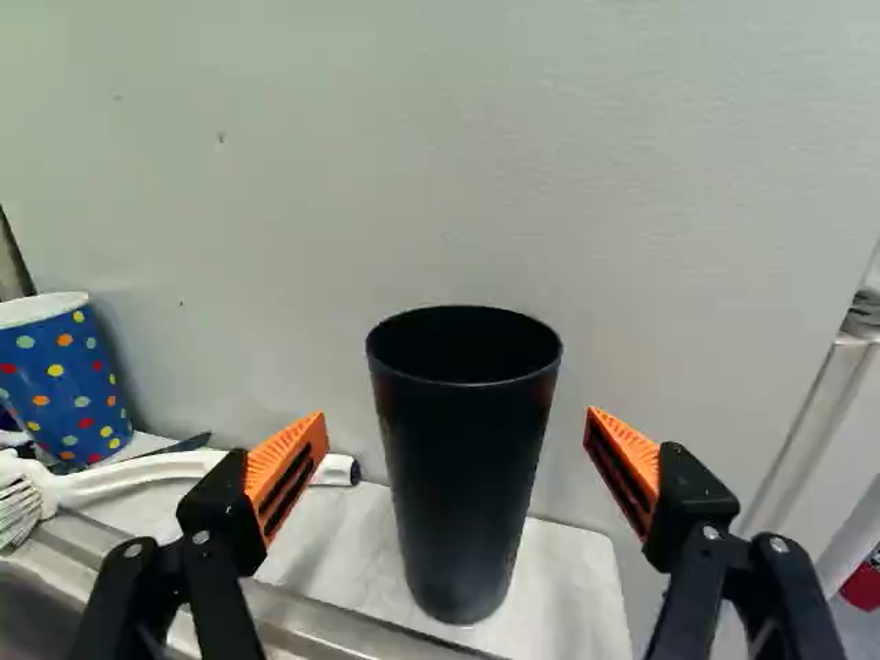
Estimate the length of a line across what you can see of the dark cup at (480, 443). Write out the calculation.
Physical size ~ 16.7 cm
Edge pixels: (456, 305), (506, 590)
Size in the image = sqrt((506 - 456)**2 + (590 - 305)**2) = 289 px
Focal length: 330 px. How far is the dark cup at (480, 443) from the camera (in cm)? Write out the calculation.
Depth = focal length * physical size / size in the image = 330 * 16.7 / 289 = 19.1 cm
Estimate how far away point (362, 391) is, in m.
0.249
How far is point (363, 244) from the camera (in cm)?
20.3
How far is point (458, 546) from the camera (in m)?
0.154
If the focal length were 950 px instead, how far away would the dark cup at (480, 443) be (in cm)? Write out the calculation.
Depth = focal length * physical size / size in the image = 950 * 16.7 / 289 = 54.9 cm
